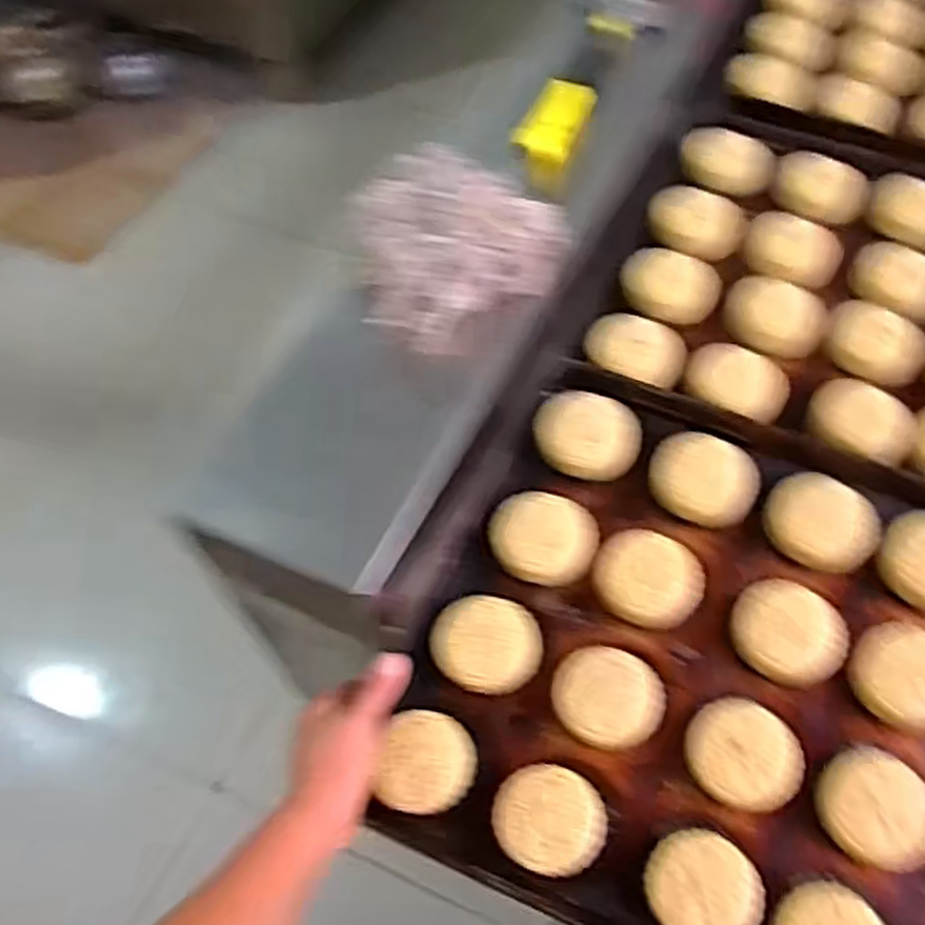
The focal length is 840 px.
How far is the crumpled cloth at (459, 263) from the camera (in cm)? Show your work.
Opposite edges: (355, 247), (568, 247)
Real size ≈ 19.1 cm
Size in pixels = 568 - 355 = 213 px
Depth = focal length · real size / size in pixels = 840 · 19.1 / 213 = 75.3 cm
